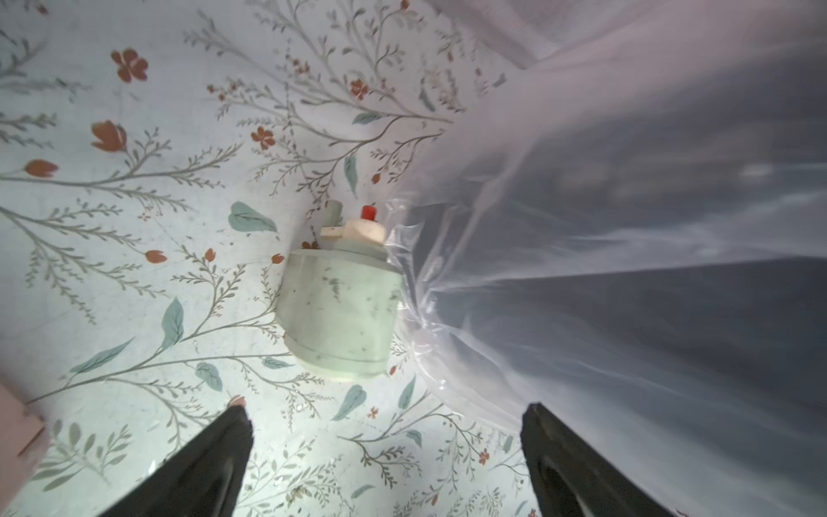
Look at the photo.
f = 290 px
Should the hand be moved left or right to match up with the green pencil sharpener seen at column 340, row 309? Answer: left
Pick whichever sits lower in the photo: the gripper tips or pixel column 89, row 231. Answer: the gripper tips
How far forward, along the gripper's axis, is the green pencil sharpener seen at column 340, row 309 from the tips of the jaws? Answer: 0.056 metres
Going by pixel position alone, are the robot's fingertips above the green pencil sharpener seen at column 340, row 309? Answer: no
